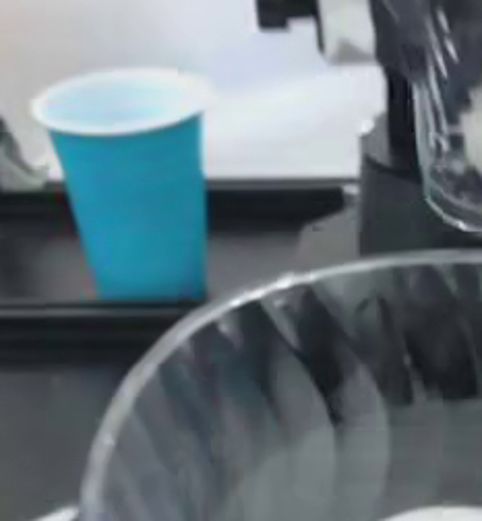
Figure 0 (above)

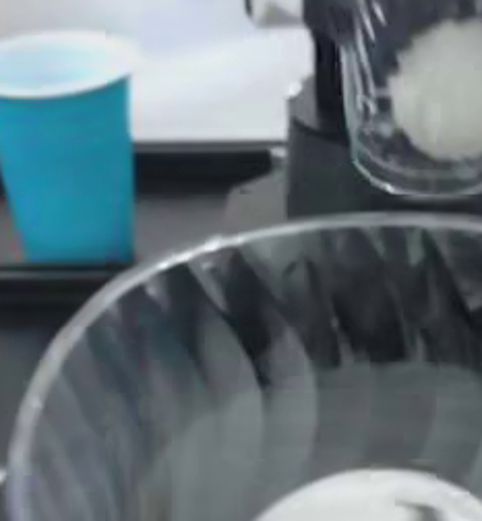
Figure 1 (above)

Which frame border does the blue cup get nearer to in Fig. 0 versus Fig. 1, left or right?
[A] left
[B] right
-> [B] right
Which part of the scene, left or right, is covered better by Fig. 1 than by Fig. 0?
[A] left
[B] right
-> [B] right
